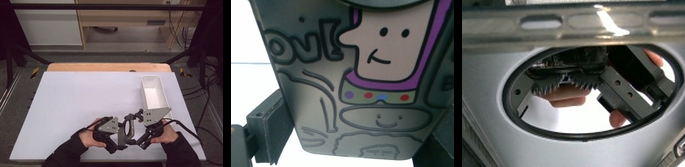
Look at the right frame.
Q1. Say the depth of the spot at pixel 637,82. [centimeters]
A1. roughly 16 cm

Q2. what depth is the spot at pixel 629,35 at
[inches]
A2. roughly 2 in

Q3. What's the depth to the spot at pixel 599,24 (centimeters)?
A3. roughly 5 cm

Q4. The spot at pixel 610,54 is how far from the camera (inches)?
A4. roughly 6 in

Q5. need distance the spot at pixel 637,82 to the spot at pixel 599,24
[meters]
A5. roughly 0.13 m

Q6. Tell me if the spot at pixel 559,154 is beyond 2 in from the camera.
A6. yes

